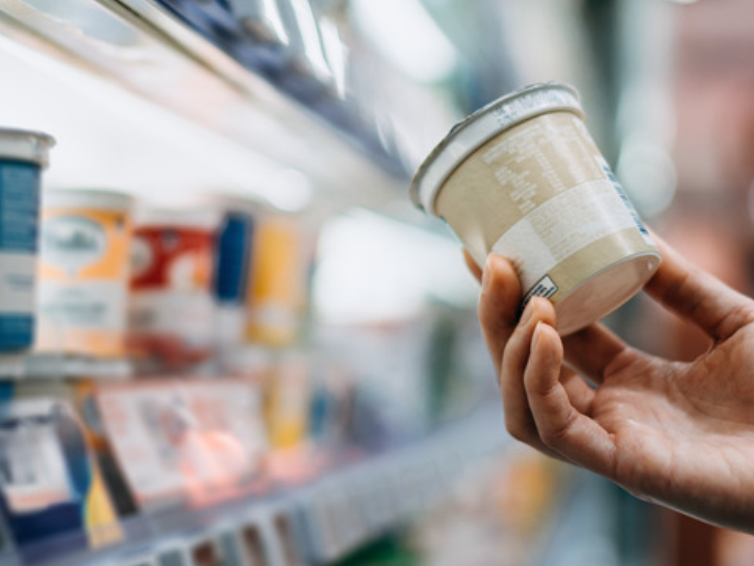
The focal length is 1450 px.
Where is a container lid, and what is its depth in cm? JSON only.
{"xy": [485, 132], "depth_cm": 44.8}
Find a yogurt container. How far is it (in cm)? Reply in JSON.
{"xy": [540, 202], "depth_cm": 44.3}
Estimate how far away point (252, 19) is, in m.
0.475
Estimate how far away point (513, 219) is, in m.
0.446
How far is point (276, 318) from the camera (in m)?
0.630
